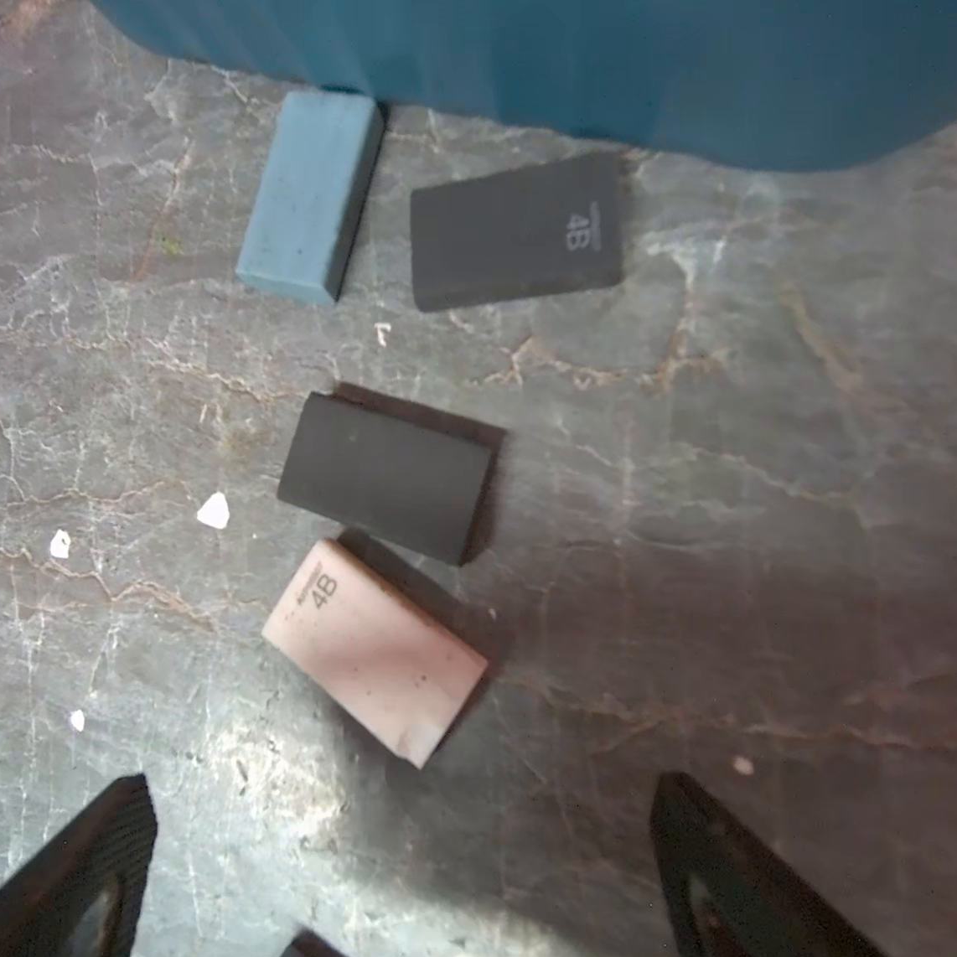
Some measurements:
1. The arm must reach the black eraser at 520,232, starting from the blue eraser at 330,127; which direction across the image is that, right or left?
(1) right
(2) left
1
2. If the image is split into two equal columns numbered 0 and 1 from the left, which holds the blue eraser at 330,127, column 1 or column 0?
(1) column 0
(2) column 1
1
